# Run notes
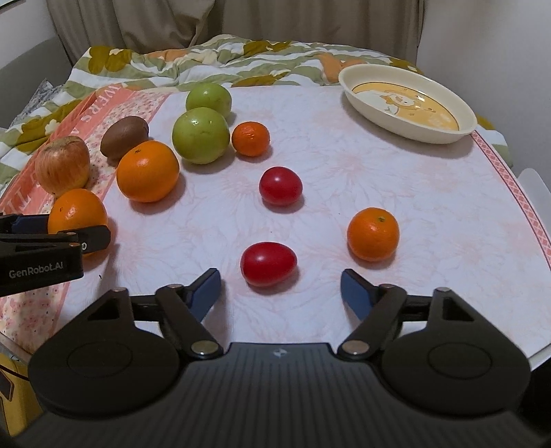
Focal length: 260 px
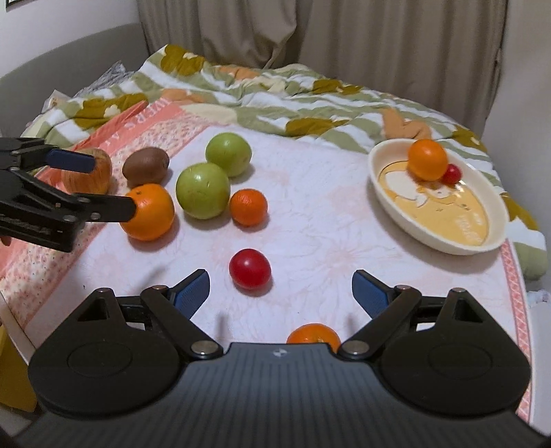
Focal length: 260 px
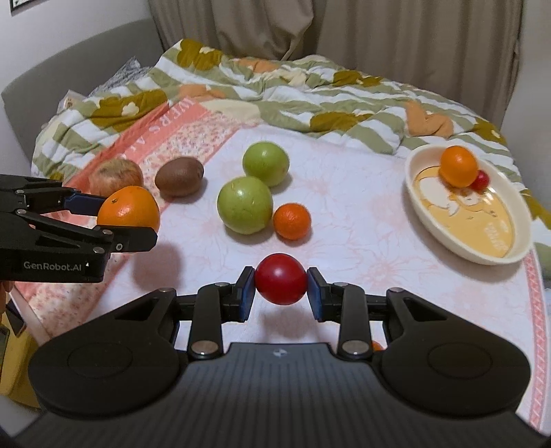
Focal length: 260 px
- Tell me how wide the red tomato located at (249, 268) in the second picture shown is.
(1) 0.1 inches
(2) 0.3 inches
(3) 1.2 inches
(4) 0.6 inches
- (3) 1.2 inches
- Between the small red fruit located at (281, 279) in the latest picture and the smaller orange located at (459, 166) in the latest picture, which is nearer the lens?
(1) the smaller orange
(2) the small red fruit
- (2) the small red fruit
